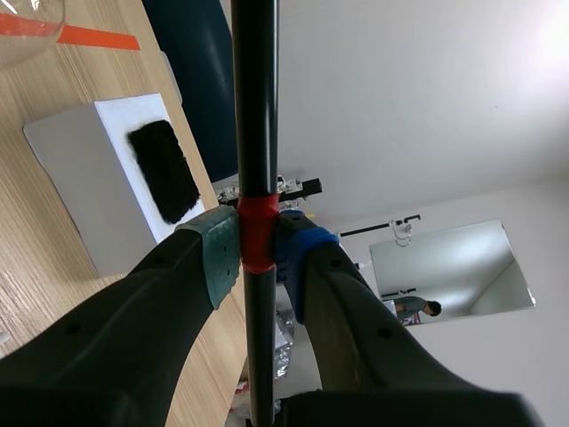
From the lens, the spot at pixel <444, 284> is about 267.5 centimeters away.
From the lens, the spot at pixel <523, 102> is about 185.5 centimeters away.
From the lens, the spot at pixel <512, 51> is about 155.6 centimeters away.
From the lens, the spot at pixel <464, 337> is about 248.1 centimeters away.
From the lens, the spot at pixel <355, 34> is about 143.1 centimeters away.
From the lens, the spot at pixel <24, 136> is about 30.0 centimeters away.
